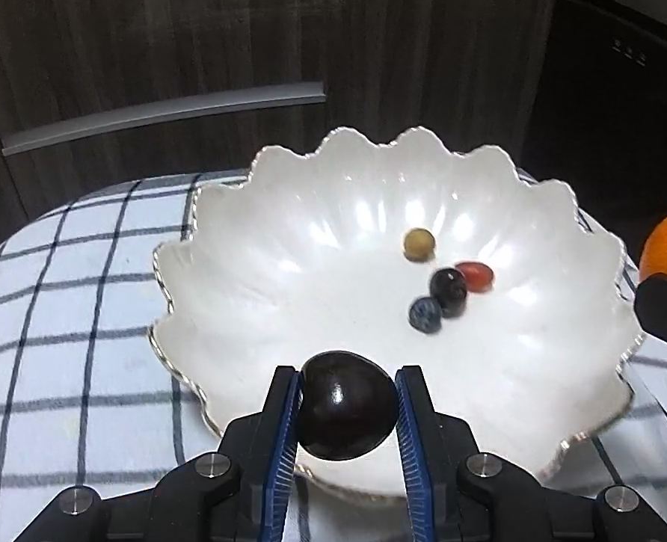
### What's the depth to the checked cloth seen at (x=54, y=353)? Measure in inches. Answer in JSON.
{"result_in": 10.7}

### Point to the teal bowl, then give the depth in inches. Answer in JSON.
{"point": null, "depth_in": null}

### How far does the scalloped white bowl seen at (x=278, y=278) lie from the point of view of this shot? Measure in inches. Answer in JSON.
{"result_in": 12.5}

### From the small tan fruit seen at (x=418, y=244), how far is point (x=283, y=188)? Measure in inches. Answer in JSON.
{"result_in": 4.2}

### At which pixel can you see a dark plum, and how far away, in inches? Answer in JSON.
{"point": [345, 407], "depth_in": 4.1}

